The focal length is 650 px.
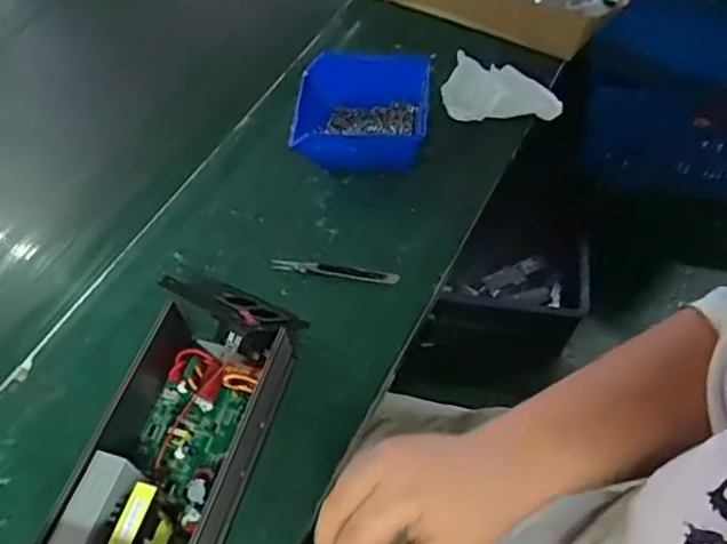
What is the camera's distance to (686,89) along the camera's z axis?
43.84 inches

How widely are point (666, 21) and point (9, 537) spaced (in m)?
0.979

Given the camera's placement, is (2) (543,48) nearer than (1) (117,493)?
No

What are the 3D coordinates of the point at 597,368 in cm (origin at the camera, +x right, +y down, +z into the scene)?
(16.0, 6.6, 44.3)

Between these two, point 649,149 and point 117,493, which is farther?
point 649,149

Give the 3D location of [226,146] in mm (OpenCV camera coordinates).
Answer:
(-150, -138, 710)

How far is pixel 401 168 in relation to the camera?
64.7 cm

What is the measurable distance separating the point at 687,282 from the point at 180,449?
1317mm

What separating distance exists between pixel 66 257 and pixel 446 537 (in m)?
2.172

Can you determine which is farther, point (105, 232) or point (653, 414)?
point (105, 232)

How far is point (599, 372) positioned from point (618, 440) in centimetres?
5.7

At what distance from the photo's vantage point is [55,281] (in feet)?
7.068

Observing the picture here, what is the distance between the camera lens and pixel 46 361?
1.807 ft

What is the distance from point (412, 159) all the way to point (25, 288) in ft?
6.052

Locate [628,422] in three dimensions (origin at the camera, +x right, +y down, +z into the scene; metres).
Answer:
(0.162, 0.092, 0.396)

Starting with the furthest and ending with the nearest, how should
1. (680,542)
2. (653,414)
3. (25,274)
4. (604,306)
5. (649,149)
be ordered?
(25,274), (604,306), (649,149), (653,414), (680,542)

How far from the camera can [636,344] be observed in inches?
17.54

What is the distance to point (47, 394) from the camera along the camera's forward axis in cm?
53.2

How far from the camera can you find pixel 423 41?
866 millimetres

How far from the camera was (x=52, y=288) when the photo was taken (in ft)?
6.990

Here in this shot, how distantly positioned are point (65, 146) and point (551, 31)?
1.755 metres

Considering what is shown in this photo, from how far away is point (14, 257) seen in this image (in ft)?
6.806

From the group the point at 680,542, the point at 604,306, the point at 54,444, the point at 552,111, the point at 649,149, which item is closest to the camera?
the point at 680,542
